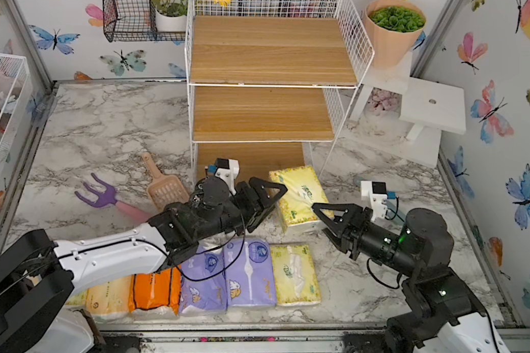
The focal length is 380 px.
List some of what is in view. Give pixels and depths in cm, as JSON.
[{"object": "white small stand", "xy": [430, 109], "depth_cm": 95.4}, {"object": "pink pot green plant", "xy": [392, 29], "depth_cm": 85.1}]
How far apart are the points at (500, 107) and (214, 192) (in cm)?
73.0
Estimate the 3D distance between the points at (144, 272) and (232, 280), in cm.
27.8
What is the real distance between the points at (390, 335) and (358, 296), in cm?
15.8
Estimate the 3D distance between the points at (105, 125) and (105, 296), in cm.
49.9
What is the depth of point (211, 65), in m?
0.687
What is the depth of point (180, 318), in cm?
79.7
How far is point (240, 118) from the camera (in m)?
0.825
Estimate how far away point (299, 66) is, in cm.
68.5
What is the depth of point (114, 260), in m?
0.512
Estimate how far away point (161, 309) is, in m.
0.756
